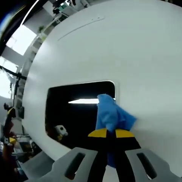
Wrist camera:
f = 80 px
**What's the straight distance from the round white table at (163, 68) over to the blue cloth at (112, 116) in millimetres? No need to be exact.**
135 millimetres

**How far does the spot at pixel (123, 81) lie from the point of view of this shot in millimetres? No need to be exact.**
138 millimetres

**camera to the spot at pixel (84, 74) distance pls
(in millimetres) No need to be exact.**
189 millimetres

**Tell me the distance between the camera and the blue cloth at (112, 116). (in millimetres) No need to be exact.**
101 millimetres

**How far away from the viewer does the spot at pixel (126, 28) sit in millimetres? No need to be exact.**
172 millimetres

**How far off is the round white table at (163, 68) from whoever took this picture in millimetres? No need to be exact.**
102 millimetres

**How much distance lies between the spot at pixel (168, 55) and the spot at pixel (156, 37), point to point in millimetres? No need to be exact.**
69 millimetres

